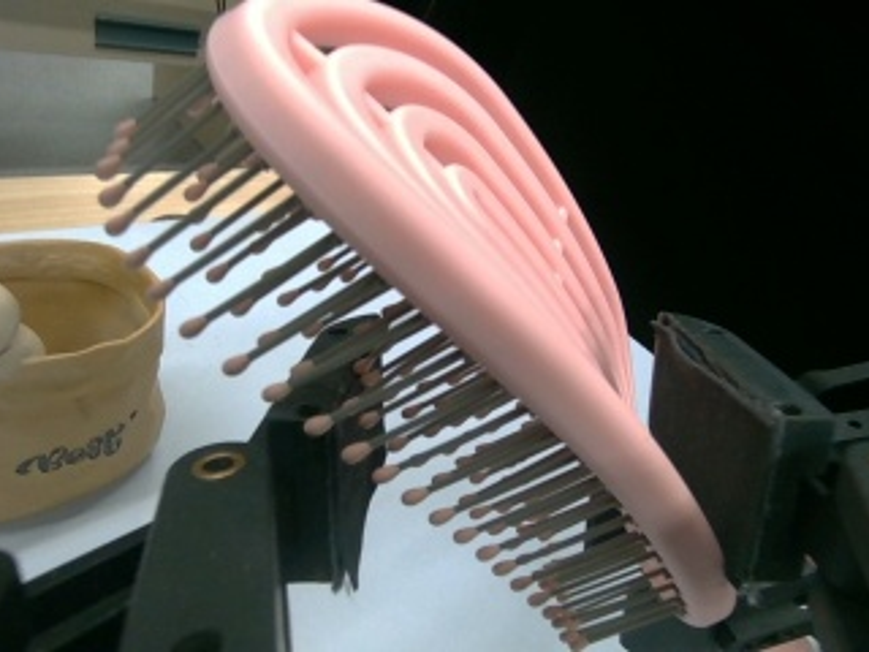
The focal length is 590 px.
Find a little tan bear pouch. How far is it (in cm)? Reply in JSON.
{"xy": [31, 408], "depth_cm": 18.6}
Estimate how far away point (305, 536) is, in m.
0.078
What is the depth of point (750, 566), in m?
0.078
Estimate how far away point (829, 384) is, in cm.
17.0
